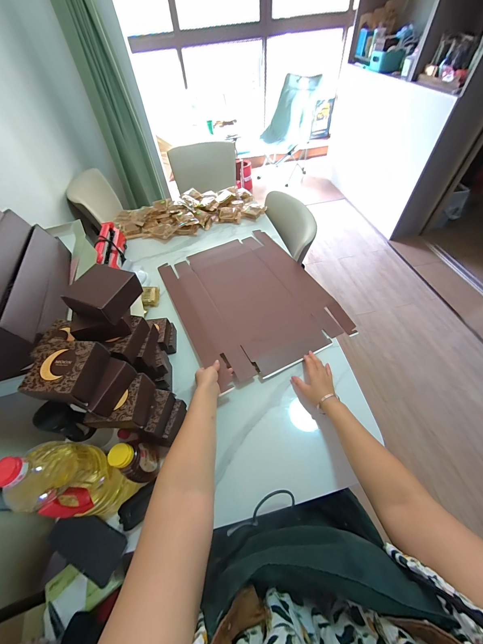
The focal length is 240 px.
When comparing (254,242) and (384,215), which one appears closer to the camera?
(254,242)

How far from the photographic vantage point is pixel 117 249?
38.54 inches

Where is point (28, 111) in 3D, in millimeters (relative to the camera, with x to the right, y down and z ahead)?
(-958, -947, 1074)

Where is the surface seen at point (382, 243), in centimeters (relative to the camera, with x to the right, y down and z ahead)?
(119.5, -66.7, 202.8)

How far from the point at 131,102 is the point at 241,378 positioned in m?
1.83

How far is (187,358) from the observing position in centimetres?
74.5

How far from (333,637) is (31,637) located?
0.65 m

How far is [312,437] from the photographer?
1.825 feet

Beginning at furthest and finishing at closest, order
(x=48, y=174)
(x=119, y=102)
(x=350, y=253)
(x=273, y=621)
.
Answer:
(x=350, y=253), (x=119, y=102), (x=48, y=174), (x=273, y=621)

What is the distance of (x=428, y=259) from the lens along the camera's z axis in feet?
6.26

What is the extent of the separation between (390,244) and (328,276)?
658 millimetres

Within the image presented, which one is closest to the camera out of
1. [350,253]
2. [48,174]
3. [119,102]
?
[48,174]

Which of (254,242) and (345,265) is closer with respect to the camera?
(254,242)

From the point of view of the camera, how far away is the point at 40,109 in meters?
1.17

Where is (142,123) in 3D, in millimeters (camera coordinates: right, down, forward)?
(-637, -1281, 1549)

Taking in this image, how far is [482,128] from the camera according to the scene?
4.988 ft

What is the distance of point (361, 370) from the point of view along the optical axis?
147.2cm

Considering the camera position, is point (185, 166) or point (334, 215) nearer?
point (185, 166)

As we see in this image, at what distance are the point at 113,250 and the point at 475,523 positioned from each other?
5.997 ft

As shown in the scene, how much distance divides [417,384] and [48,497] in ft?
5.27

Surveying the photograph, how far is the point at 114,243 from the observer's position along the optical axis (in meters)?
0.99

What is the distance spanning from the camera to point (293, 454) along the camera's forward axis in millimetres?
537

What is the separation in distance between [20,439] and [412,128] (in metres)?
2.76
